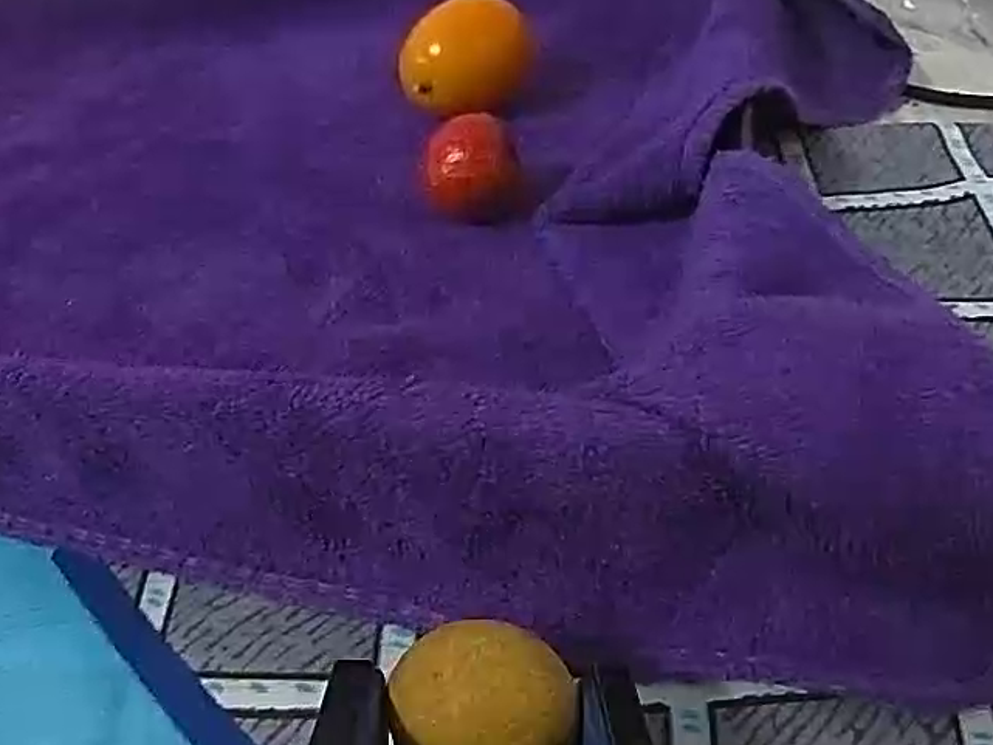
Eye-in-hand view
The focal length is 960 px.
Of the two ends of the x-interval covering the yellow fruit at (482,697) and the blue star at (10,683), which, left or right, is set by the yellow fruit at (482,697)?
right
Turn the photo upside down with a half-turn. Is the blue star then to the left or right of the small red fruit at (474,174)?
right
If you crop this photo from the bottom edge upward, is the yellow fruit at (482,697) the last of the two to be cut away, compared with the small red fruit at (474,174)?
no
